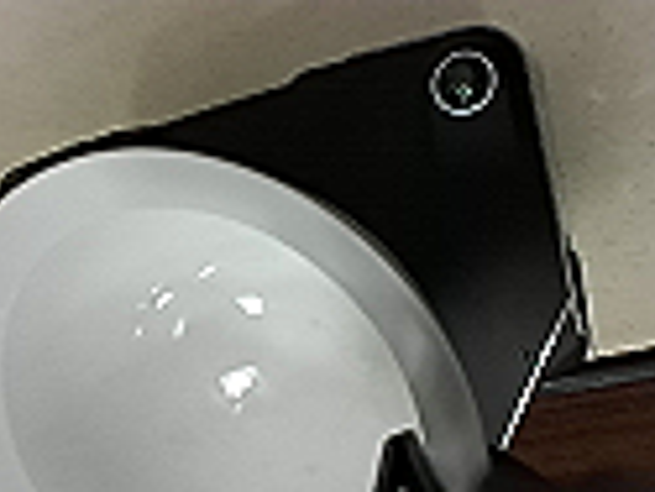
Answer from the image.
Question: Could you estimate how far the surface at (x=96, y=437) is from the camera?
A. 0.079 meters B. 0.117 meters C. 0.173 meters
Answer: C.

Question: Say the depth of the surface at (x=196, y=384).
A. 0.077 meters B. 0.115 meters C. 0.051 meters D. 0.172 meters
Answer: D.

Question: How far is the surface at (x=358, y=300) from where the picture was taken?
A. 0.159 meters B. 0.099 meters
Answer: A.

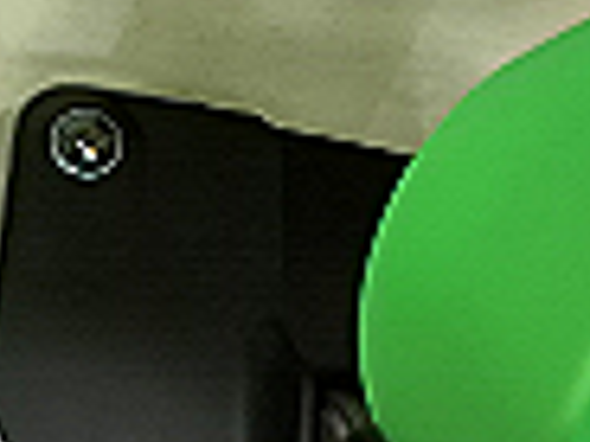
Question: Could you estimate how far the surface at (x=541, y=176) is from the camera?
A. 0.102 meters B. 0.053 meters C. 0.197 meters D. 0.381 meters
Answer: A.

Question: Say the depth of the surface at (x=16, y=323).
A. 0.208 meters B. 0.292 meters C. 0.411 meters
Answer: C.

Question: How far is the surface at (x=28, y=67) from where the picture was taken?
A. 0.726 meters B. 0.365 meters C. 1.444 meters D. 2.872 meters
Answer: A.

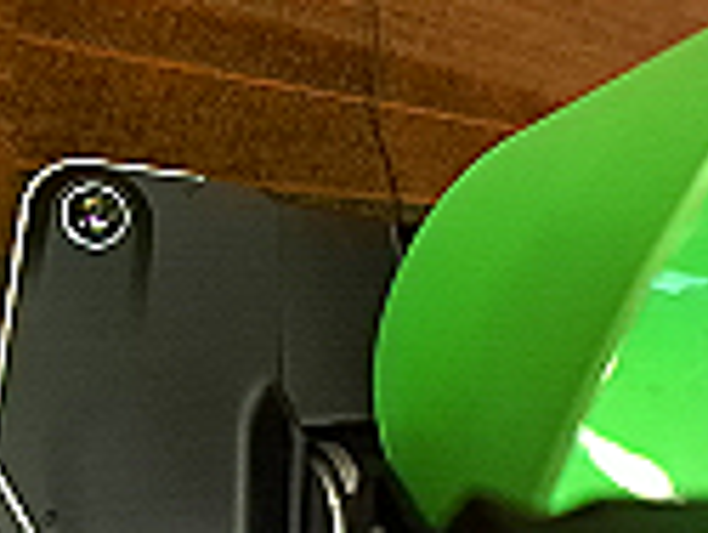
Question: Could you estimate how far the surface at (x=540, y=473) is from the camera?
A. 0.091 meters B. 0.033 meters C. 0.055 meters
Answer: A.

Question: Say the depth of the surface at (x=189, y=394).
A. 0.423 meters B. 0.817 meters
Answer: A.

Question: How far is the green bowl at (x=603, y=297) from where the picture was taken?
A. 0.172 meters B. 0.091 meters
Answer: B.

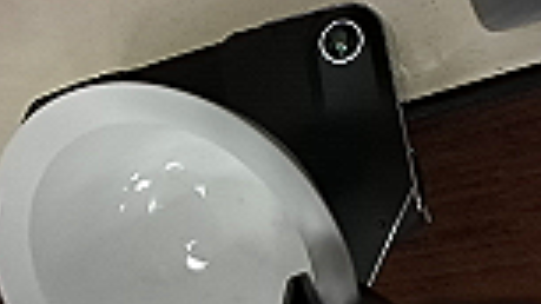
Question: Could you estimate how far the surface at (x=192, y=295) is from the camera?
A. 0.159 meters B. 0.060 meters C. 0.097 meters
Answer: A.

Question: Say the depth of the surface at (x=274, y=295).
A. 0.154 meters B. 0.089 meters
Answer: A.

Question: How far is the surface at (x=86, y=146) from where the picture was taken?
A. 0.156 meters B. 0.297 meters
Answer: A.

